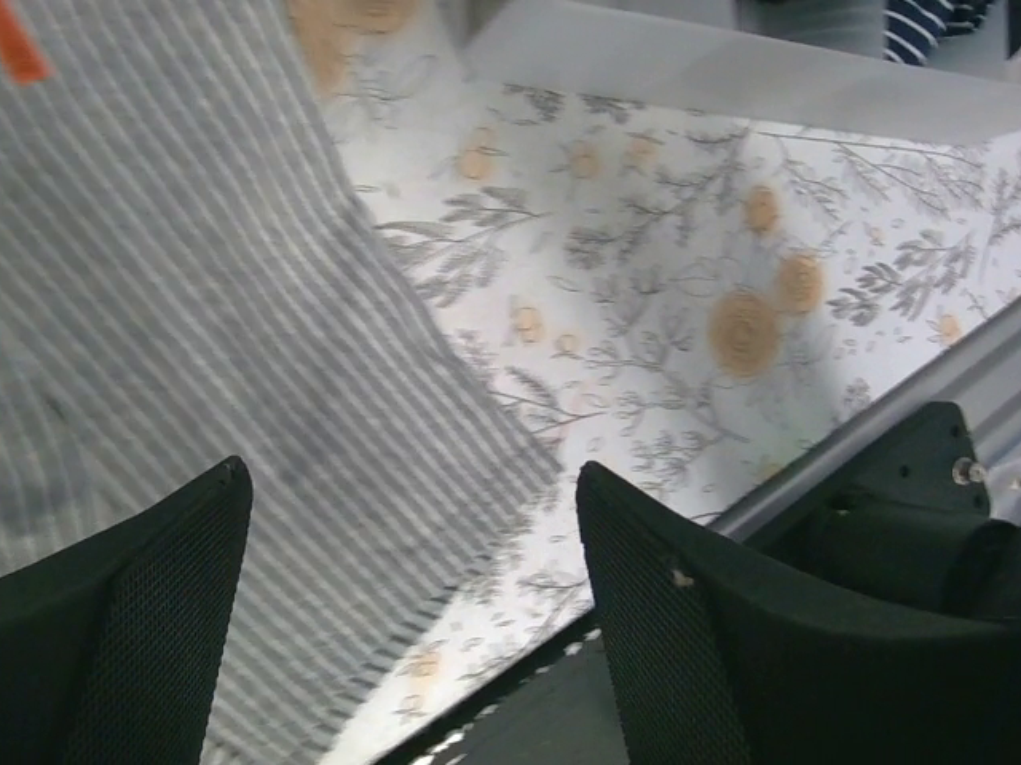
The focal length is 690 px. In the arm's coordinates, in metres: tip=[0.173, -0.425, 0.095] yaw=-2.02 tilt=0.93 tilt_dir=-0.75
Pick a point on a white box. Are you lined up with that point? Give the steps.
White box: pixel (688, 54)
Where the gripper would land, going straight down: (321, 445)
Error right in the image ≈ 0.117 m
Error up in the image ≈ 0.134 m
Image right, in the arm's axes = (cos(yaw), sin(yaw)) = (cos(-2.02), sin(-2.02)) = (-0.434, -0.901)
Image up, in the arm's axes = (-sin(yaw), cos(yaw)) = (0.901, -0.434)
Move = error right · image right + error up · image up = 0.117 · (-0.434, -0.901) + 0.134 · (0.901, -0.434) = (0.070, -0.164) m
Goal = tip + move = (0.173, -0.425) + (0.070, -0.164) = (0.243, -0.589) m
Length of the move = √(0.070² + (-0.164)²) = 0.178 m
Lined up (within 0.02 m)? 0.178 ≥ 0.02, so no
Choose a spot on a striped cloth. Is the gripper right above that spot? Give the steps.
Striped cloth: pixel (82, 298)
Where the gripper would land, going straight down: (321, 445)
Error right in the image ≈ -0.073 m
Error up in the image ≈ 0.046 m
Image right, in the arm's axes = (cos(yaw), sin(yaw)) = (cos(-2.02), sin(-2.02)) = (-0.434, -0.901)
Image up, in the arm's axes = (-sin(yaw), cos(yaw)) = (0.901, -0.434)
Move = error right · image right + error up · image up = -0.073 · (-0.434, -0.901) + 0.046 · (0.901, -0.434) = (0.073, 0.046) m
Goal = tip + move = (0.173, -0.425) + (0.073, 0.046) = (0.246, -0.379) m
Length of the move = √(0.073² + 0.046²) = 0.086 m
Lined up (within 0.02 m)? 0.086 ≥ 0.02, so no
